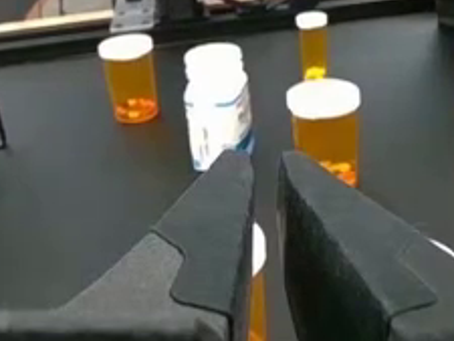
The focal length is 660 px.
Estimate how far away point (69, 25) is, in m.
0.80
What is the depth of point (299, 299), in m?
0.09
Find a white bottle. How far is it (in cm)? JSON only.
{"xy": [218, 97], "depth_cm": 44.4}
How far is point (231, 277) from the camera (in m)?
0.07
